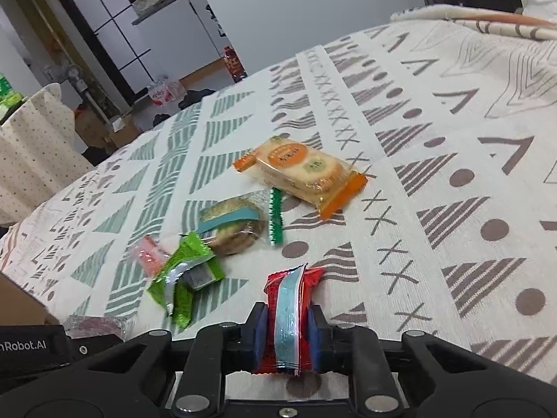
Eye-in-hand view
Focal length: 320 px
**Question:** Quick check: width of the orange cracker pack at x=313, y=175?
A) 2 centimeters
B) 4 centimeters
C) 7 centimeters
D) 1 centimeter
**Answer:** B

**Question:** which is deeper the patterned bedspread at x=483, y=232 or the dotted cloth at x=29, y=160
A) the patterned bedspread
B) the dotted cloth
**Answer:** B

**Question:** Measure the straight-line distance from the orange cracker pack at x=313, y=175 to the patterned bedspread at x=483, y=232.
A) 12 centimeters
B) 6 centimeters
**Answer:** A

